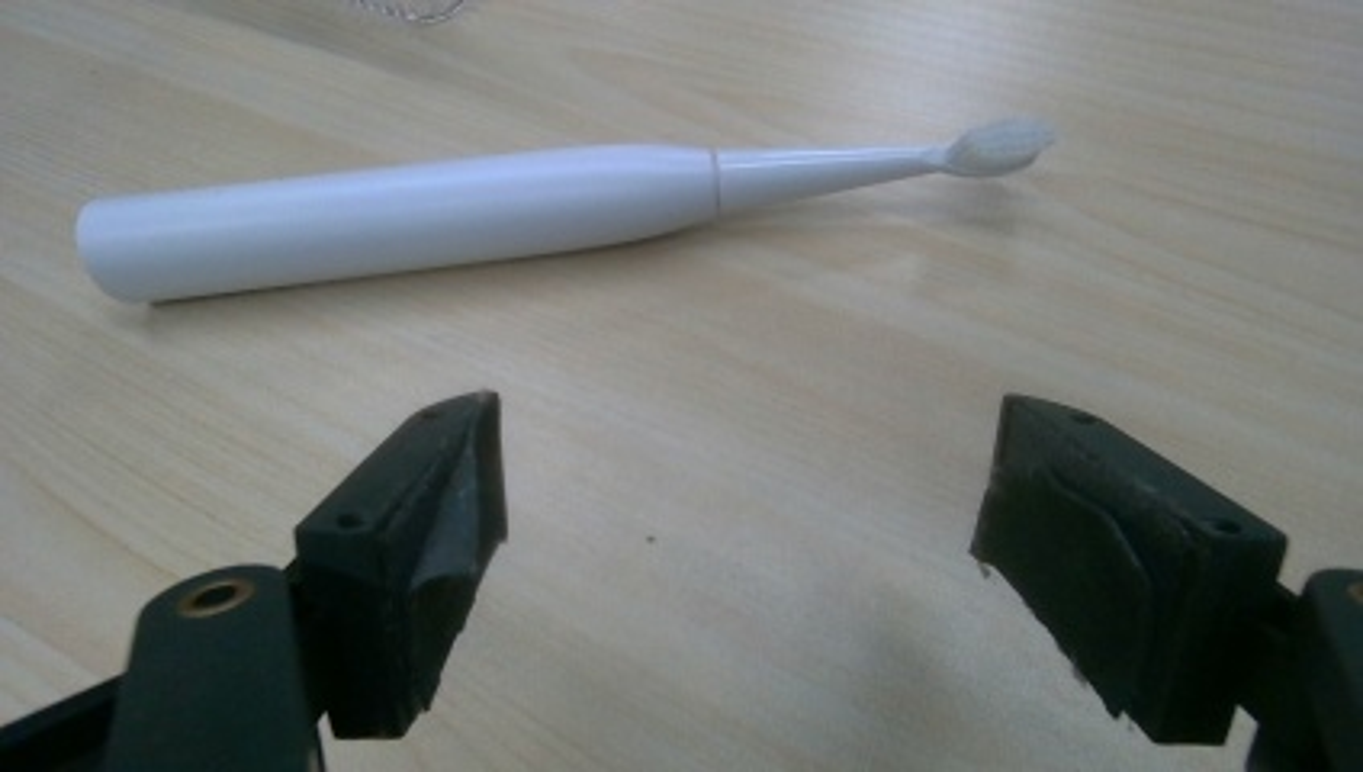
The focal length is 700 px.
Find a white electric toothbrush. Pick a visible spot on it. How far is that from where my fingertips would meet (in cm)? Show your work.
Where the fingertips would meet: pixel (735, 439), depth ≈ 11.2 cm
White electric toothbrush: pixel (171, 246), depth ≈ 16.4 cm
Forward = object depth - fingertip depth = 16.4 - 11.2 = 5.2 cm
Right of the fingertips ≈ -12.9 cm
Down from the fingertips ≈ -4.2 cm
Total distance = sqrt(forward^2 + right^2 + down^2) = sqrt(5.2^2 + (-12.9)^2 + (-4.2)^2) = 14.5 cm
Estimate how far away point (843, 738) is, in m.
0.118
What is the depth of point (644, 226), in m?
0.170
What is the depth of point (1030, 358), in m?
0.155
